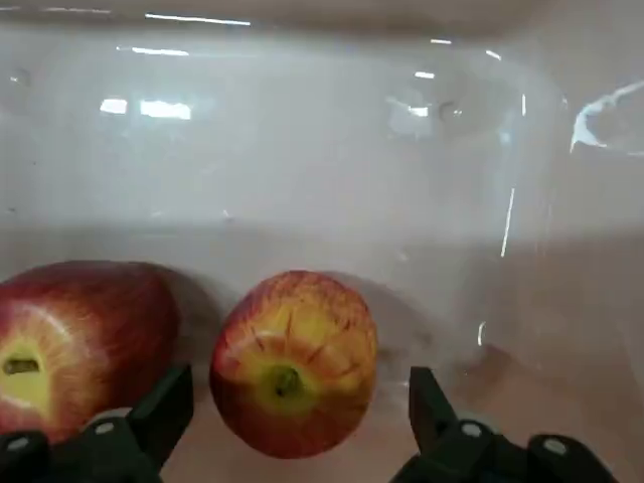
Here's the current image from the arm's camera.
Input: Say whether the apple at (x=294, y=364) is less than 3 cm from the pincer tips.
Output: Yes
